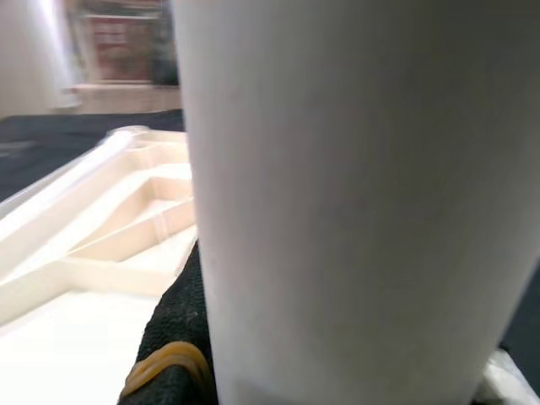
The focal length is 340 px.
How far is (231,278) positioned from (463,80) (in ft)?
0.152

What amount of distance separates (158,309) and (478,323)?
0.061m

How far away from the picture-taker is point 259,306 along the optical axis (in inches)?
2.37

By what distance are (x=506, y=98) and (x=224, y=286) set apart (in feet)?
0.171

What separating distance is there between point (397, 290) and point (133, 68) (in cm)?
98.1

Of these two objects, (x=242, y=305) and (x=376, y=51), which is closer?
(x=376, y=51)

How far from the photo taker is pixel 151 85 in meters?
0.902

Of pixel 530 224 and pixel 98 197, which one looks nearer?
pixel 530 224

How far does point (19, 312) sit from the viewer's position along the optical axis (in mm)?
216

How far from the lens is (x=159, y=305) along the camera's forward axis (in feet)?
0.230

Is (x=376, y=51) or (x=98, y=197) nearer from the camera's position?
(x=376, y=51)

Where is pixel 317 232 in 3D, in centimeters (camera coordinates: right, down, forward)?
(0.7, 0.5, 5.1)

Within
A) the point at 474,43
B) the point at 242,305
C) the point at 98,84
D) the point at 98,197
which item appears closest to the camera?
the point at 474,43

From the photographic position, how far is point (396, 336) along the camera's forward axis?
2.26 inches

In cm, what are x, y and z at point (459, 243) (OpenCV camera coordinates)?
(2.8, 0.7, 5.0)

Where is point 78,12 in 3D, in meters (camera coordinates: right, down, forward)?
(-0.473, -0.462, 0.839)

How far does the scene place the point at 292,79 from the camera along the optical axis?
45 millimetres

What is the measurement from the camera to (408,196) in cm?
4.7

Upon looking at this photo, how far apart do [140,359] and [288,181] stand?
4.4 centimetres

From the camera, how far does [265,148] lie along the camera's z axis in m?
0.050

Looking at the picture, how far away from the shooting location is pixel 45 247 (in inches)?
10.48

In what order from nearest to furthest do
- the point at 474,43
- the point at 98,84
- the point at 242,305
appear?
the point at 474,43 < the point at 242,305 < the point at 98,84
